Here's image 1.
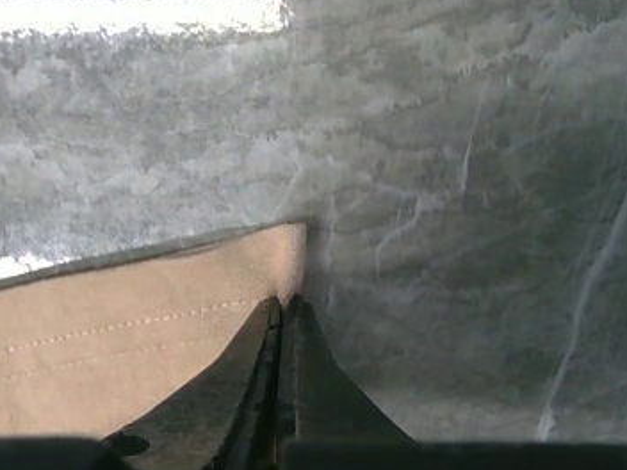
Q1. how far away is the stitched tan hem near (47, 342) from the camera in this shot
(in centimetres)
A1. 16.4 cm

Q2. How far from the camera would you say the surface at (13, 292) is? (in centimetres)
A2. 16.1 cm

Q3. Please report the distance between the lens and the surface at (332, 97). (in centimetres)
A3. 13.6 cm

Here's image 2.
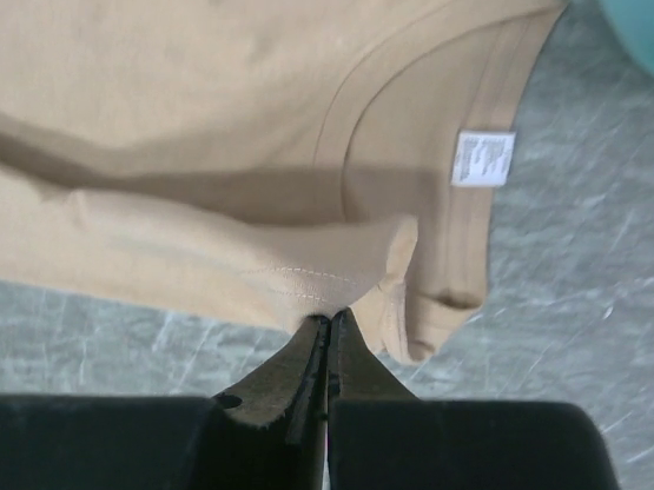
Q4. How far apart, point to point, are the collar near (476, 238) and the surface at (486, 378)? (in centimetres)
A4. 11.7 cm

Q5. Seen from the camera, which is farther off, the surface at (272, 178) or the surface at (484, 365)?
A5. The surface at (484, 365)

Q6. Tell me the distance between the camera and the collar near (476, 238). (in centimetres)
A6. 28.6 cm

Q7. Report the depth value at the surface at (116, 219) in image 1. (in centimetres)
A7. 15.1 cm

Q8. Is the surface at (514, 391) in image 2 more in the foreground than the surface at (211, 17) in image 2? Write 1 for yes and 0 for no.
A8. 0

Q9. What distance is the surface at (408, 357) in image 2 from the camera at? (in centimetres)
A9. 32.4 cm

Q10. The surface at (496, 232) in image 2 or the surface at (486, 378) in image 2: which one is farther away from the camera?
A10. The surface at (486, 378) in image 2

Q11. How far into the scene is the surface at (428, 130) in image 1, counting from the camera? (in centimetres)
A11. 13.6 cm

